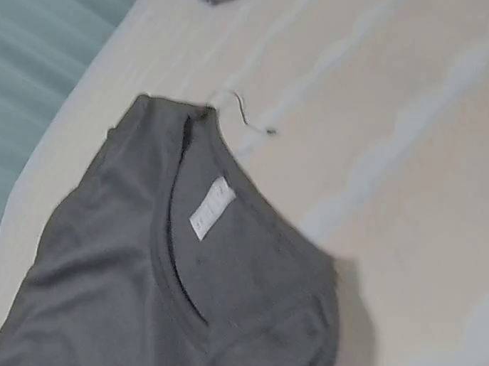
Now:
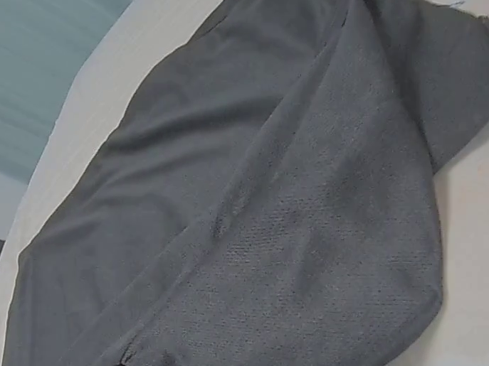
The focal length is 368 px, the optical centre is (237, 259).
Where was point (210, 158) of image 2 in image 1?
[93, 300]
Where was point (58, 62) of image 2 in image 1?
out of view
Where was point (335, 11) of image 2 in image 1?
[171, 161]
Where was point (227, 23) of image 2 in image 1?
[105, 167]
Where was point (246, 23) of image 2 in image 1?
[116, 169]
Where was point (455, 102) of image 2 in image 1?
[234, 255]
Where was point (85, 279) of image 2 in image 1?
out of view
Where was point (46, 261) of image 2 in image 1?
out of view
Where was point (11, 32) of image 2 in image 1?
out of view
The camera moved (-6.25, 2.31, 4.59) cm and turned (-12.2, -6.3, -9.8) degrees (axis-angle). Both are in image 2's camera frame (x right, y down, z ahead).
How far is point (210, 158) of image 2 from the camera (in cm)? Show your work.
In image 1: (93, 300)
Lens distortion: too large to triangulate
Depth: about 24.0 cm
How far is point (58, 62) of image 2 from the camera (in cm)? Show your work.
In image 1: out of view, so can't triangulate
Depth: about 158.0 cm
